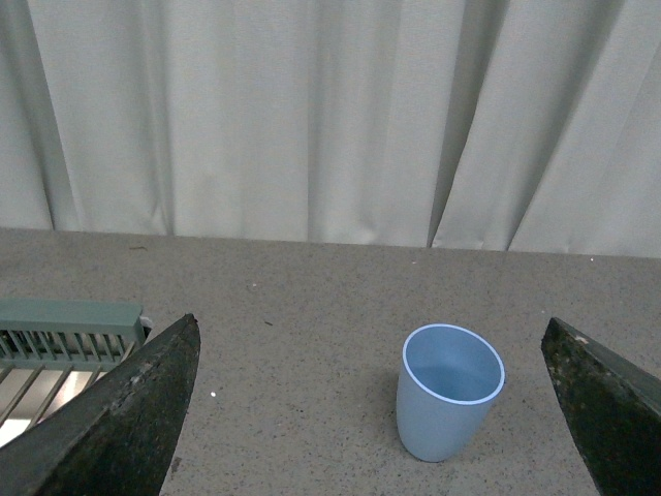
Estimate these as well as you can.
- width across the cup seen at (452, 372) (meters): 0.07
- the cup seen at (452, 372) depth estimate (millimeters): 367
